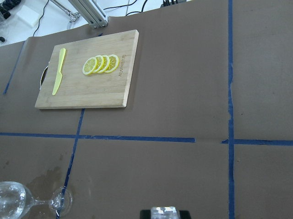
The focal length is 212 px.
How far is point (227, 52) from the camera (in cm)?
49.4
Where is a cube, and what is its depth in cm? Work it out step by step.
Pixel: (163, 210)
Edges: (150, 212), (178, 212)
Size in pixels = 178 − 150 = 28 px
Actual size ≈ 1.9 cm
Depth = focal length × actual size ÷ size in pixels = 212 × 1.9 ÷ 28 = 14.4 cm
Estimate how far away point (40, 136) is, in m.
0.640
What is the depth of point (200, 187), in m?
0.414
